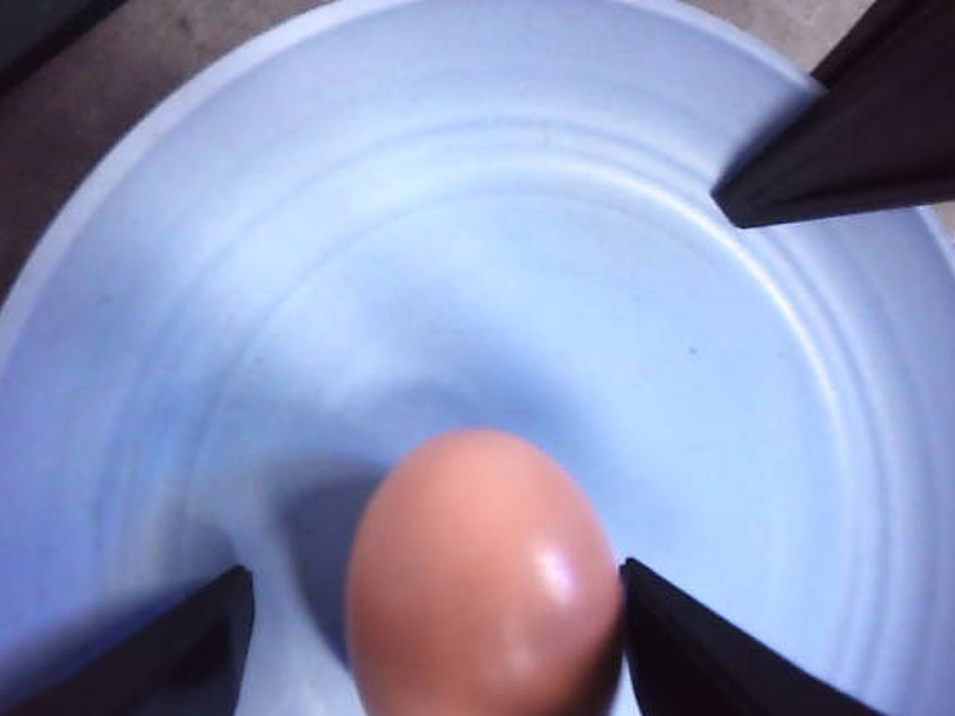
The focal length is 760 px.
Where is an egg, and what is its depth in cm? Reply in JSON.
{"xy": [476, 620], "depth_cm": 10.2}
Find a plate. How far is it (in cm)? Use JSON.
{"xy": [476, 251], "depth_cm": 15.5}
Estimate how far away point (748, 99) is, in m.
0.141
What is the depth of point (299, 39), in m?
0.111
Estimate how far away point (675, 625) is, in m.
0.101
